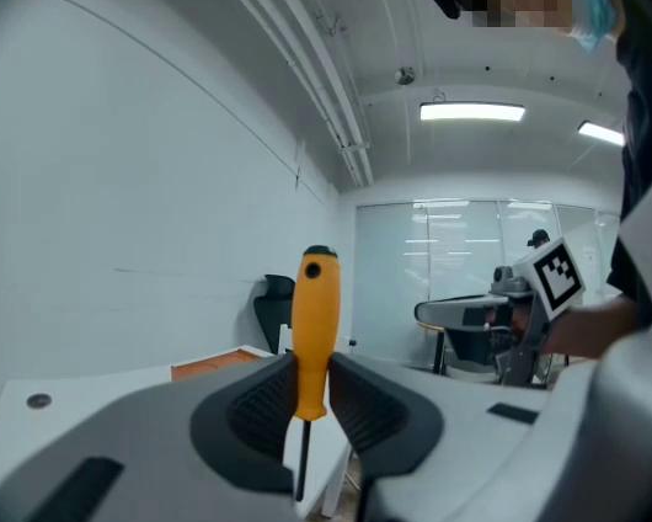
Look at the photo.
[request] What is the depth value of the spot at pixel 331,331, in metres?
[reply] 0.10 m
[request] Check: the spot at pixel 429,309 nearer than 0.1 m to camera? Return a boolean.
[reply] false
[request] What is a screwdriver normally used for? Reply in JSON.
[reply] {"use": "turning screws"}
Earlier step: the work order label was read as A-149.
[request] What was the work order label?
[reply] A-149
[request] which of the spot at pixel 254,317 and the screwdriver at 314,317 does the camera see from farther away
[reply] the spot at pixel 254,317
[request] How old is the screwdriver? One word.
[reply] Unknown
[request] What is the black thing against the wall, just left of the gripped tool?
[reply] A black chair
